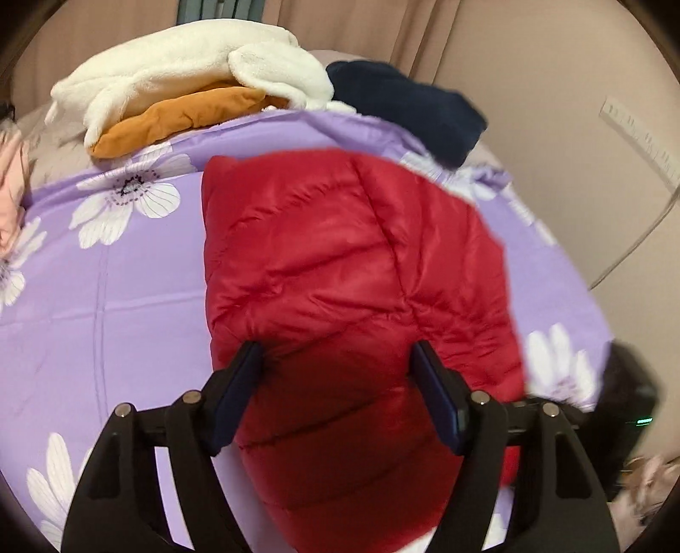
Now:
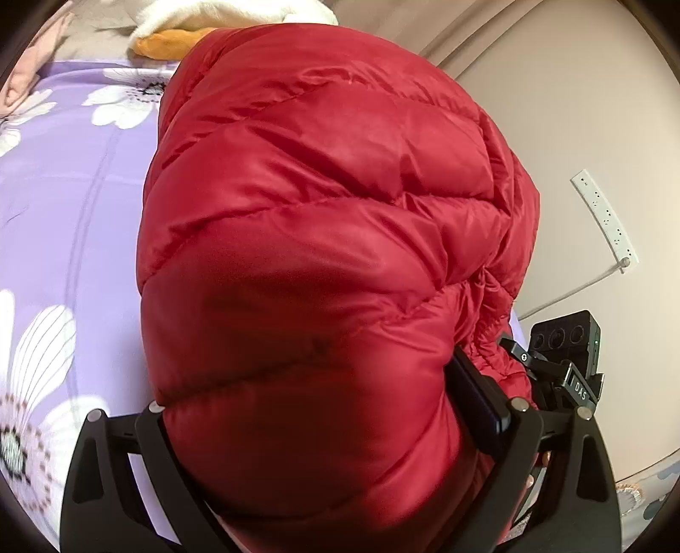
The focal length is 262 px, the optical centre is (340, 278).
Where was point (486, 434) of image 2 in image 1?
on the gripper
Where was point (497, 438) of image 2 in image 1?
on the gripper
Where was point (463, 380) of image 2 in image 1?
on the gripper
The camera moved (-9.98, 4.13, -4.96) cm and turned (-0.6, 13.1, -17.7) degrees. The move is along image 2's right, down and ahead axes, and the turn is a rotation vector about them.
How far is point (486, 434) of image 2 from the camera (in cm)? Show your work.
Same point in image 1: it moves with the camera, so can't triangulate
Estimated depth ≈ 6.7 cm
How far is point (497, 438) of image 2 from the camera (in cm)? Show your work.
Same point in image 1: it moves with the camera, so can't triangulate
Estimated depth ≈ 6.2 cm
